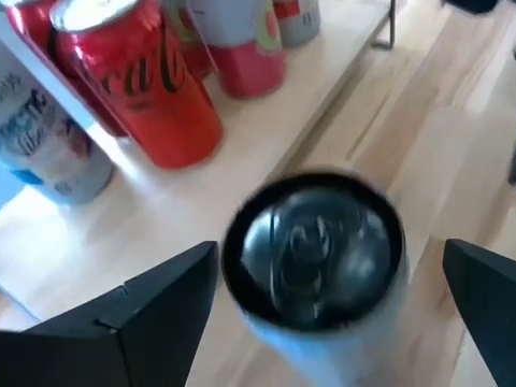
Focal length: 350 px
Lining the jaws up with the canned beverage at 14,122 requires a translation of 7.4 inches to the left and 1.0 inches up.
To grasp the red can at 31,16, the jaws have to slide left.
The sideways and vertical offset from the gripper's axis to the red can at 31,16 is 7.1 inches to the left and 3.5 inches up.
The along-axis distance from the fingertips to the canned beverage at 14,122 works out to 4.7 inches.
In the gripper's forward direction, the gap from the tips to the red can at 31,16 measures 5.7 inches.
